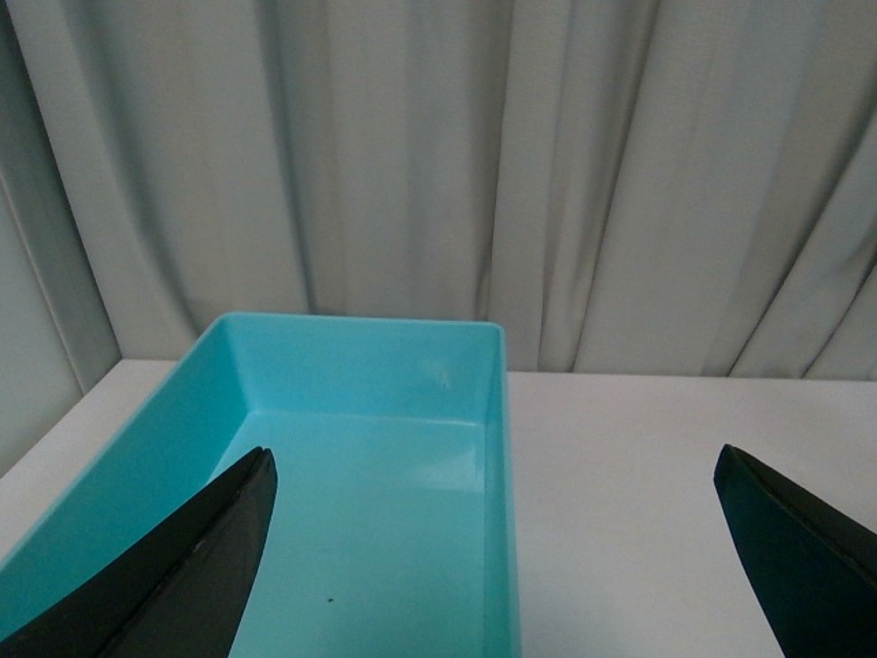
[request] State the distance between the gripper fingertips and the turquoise bin at pixel (502, 410).
1) 0.102 m
2) 0.066 m
3) 0.159 m
4) 0.247 m
[reply] 4
